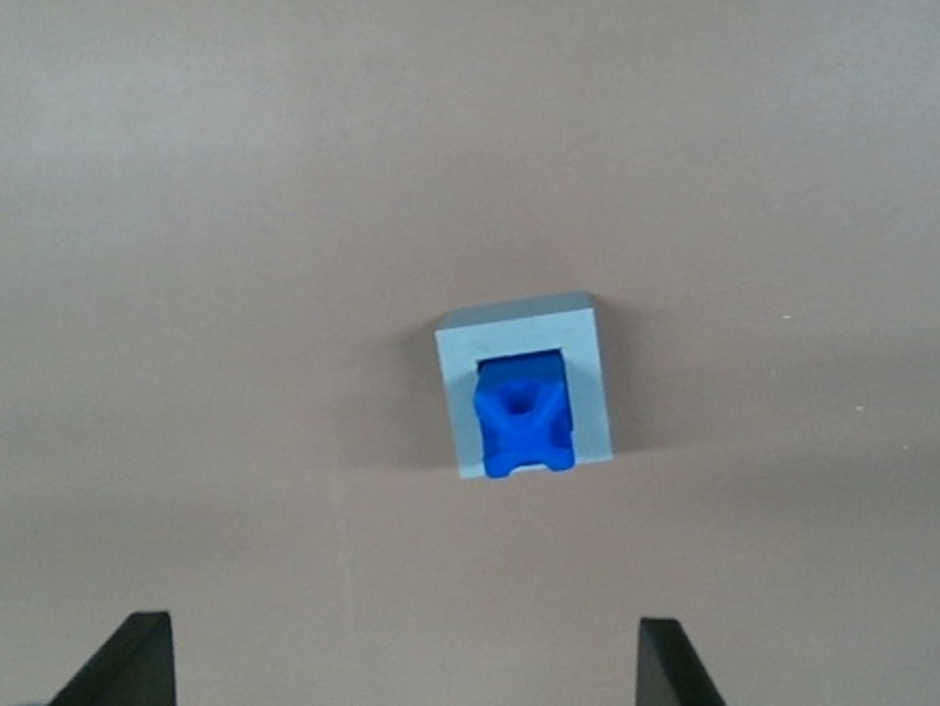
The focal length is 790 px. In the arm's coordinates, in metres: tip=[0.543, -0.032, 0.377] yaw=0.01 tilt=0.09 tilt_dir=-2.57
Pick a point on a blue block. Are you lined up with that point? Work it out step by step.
Blue block: at (522, 399)
Spot straight below the gripper: (494, 343)
Gap right in the picture ≈ 0.017 m
Gap up in the picture ≈ -0.020 m
Picture right, in the arm's axes = (cos(yaw), sin(yaw)) = (cos(0.01), sin(0.01)) = (1.000, 0.010)
Picture up, in the arm's axes = (-sin(yaw), cos(yaw)) = (-0.010, 1.000)
Move = gap right × picture right + gap up × picture up = 0.017 × (1.000, 0.010) + (-0.020) × (-0.010, 1.000) = (0.017, -0.020) m
New position = tip + move = (0.543, -0.032) + (0.017, -0.020) = (0.560, -0.052) m
Distance to move = √(0.017² + (-0.020)²) = 0.026 m
Lined up (within 0.02 m)? 0.026 ≥ 0.02, so no
